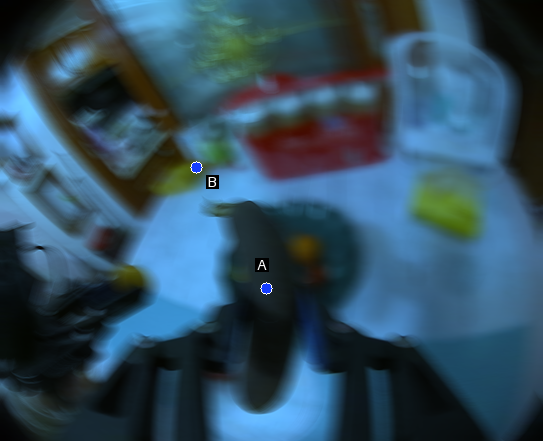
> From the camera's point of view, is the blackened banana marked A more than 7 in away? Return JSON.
{"answer": false}
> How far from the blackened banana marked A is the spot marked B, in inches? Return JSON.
{"answer_in": 24.1}
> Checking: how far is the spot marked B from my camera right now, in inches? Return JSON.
{"answer_in": 24.1}
